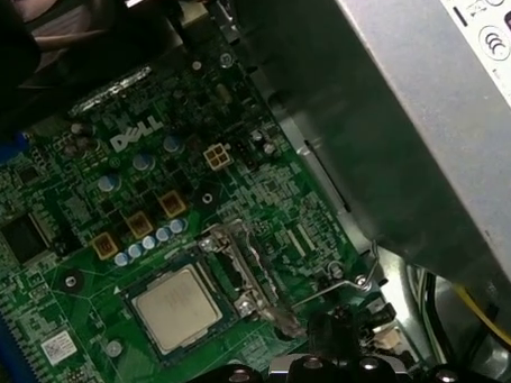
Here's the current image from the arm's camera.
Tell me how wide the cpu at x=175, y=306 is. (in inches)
approx. 1.3 in
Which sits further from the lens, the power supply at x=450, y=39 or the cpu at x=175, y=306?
the cpu
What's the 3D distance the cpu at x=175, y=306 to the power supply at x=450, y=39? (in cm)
approx. 17.9 cm
